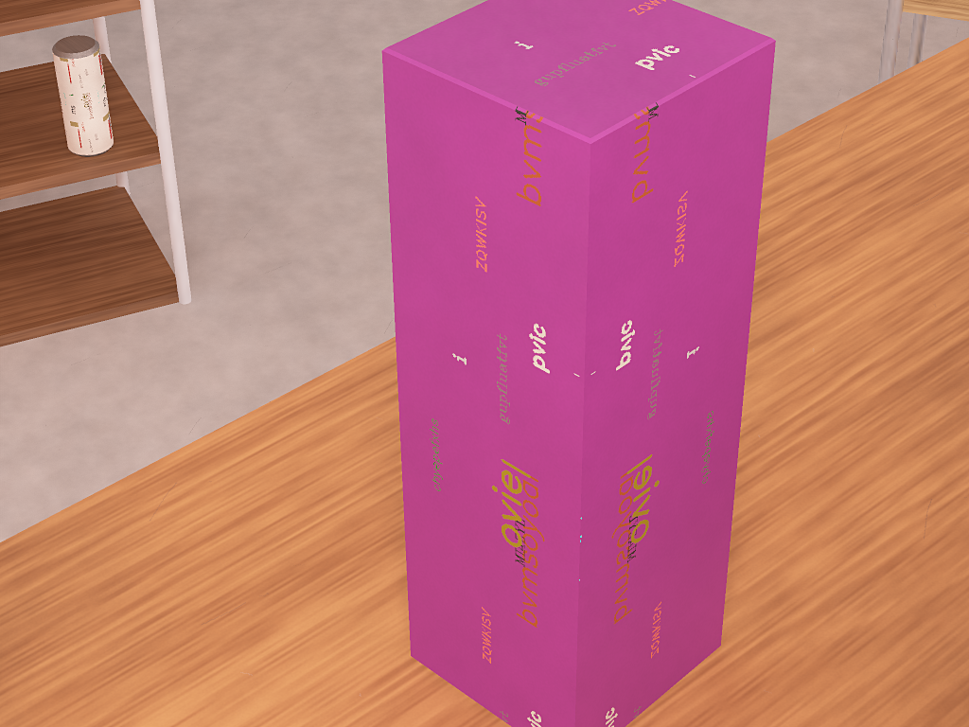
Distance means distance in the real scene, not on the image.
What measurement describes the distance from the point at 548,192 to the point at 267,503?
23.6 centimetres

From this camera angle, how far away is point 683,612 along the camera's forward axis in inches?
21.35

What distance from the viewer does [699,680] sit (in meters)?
0.56

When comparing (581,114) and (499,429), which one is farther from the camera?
(499,429)

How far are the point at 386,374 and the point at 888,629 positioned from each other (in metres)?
0.21

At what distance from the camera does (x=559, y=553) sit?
1.603 feet

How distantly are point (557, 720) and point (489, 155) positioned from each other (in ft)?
0.58

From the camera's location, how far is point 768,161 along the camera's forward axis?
808mm

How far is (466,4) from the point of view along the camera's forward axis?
9.768ft

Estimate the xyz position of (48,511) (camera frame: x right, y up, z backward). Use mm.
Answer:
(-466, -158, -1991)

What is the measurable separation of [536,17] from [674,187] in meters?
0.06

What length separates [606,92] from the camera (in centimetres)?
42.8

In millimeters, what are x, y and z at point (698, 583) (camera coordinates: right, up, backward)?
(62, -64, -542)

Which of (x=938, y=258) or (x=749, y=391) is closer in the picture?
(x=749, y=391)

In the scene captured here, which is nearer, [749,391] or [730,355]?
[730,355]

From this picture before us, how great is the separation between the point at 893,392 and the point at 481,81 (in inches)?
11.58

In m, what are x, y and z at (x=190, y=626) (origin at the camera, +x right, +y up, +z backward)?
(-0.092, -0.082, -0.582)

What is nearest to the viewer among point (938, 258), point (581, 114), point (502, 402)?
point (581, 114)

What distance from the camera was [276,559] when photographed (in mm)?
606

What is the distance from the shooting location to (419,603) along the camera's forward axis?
0.55 metres

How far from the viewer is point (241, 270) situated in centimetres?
236.4

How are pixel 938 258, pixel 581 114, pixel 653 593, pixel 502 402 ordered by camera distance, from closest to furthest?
pixel 581 114, pixel 502 402, pixel 653 593, pixel 938 258

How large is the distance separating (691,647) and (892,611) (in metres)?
0.07
